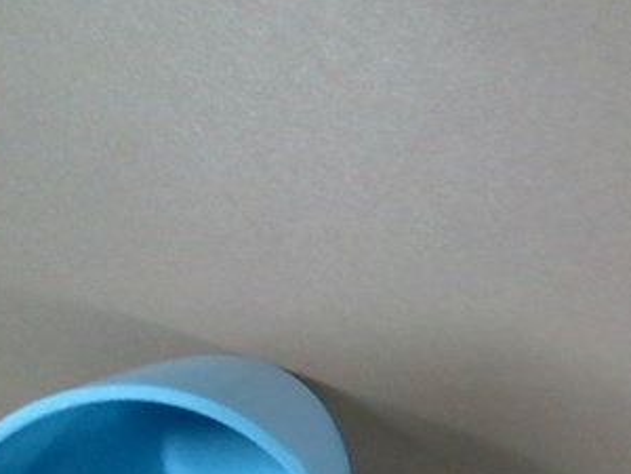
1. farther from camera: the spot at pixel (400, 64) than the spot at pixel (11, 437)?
Yes
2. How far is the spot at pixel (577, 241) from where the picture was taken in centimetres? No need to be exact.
23
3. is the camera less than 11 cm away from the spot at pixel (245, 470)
No
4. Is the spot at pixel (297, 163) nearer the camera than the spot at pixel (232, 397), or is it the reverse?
spot at pixel (232, 397)
